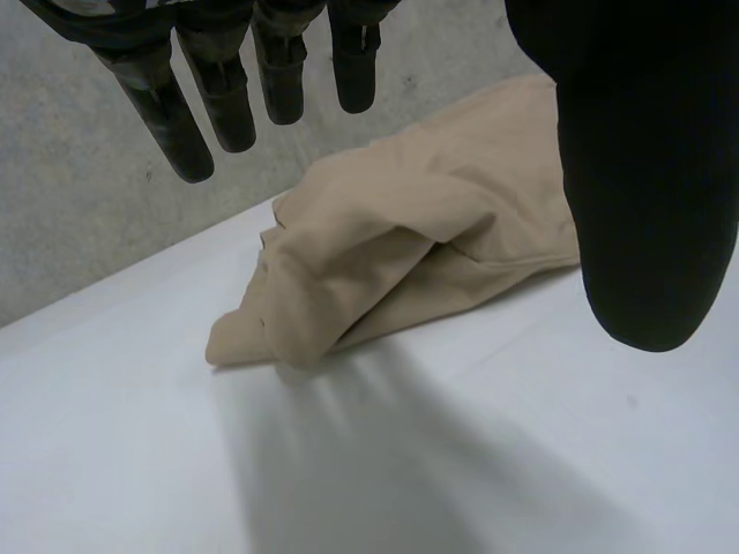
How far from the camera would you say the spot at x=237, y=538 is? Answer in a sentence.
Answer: The spot at x=237, y=538 sits about 7 inches away.
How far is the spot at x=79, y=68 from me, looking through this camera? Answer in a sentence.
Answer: The depth is 22 inches.
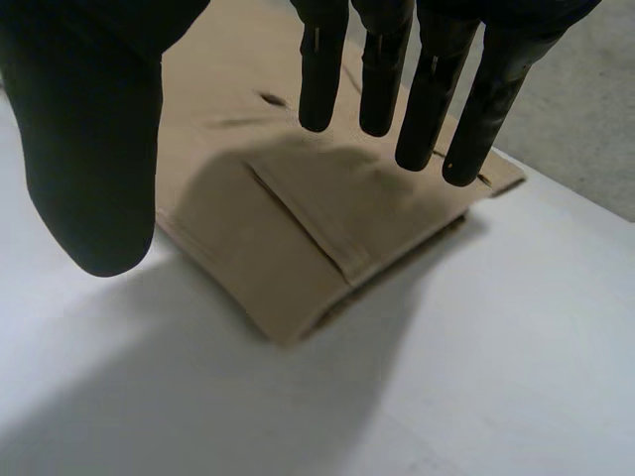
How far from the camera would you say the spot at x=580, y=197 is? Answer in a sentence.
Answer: The spot at x=580, y=197 sits about 21 inches away.
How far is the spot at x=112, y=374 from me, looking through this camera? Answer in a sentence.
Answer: The depth is 9 inches.
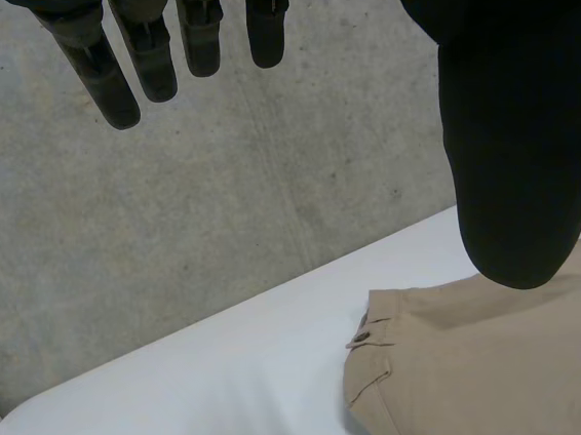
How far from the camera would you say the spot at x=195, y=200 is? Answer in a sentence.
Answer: The spot at x=195, y=200 sits about 27 inches away.
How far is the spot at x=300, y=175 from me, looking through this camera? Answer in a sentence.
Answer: The depth is 29 inches.
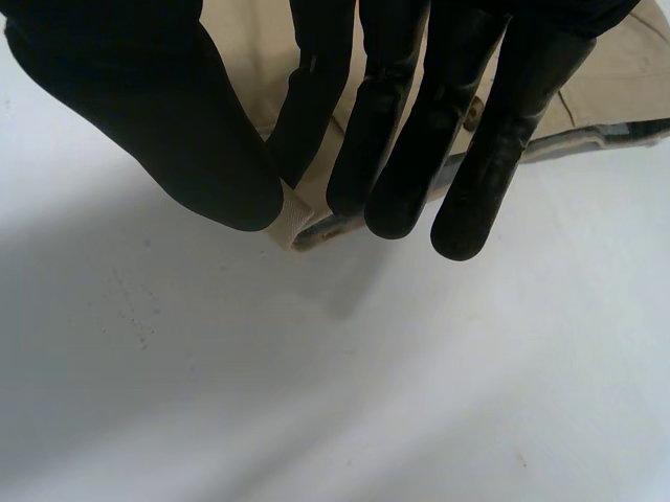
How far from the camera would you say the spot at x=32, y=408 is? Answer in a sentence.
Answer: The spot at x=32, y=408 sits about 5 inches away.
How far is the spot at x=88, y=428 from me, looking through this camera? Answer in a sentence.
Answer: The depth is 5 inches.
